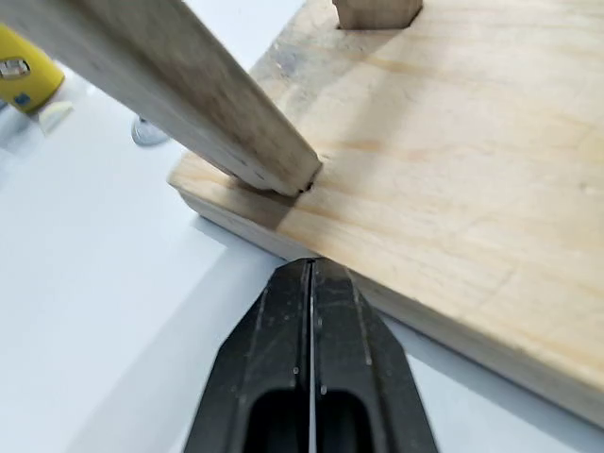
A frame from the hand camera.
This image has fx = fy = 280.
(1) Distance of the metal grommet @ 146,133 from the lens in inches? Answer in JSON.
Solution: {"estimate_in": 8}
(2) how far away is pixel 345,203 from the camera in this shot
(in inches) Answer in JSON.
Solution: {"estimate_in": 4}
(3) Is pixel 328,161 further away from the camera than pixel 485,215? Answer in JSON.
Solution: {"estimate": true}
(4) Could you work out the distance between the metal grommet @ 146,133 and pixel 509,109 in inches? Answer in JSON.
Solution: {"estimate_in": 8}
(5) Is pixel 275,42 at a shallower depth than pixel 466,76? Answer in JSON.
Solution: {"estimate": false}
